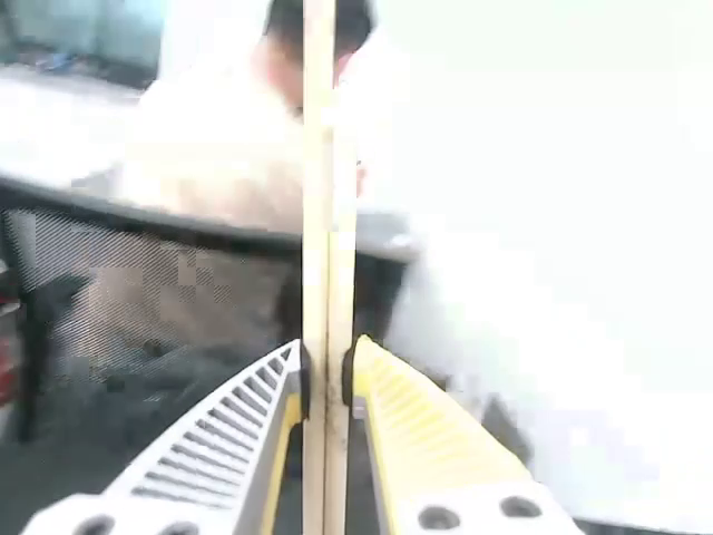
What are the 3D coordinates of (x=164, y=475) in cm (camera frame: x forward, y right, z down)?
(8.0, -2.8, 3.4)

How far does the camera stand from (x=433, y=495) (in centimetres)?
7.5

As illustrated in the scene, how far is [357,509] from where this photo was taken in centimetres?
53.4

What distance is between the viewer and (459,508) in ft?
0.234

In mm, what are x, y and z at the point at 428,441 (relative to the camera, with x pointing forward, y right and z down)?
(89, 15, 32)

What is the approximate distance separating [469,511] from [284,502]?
0.497m

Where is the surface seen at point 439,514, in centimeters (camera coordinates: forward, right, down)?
(7.2, 1.3, 3.6)

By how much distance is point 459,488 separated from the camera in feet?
0.255

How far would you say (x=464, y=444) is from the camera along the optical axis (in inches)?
3.45

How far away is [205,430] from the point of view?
0.091 m

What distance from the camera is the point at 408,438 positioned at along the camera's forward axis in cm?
9.1

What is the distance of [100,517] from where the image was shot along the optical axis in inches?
2.70

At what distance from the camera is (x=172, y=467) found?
0.082 m
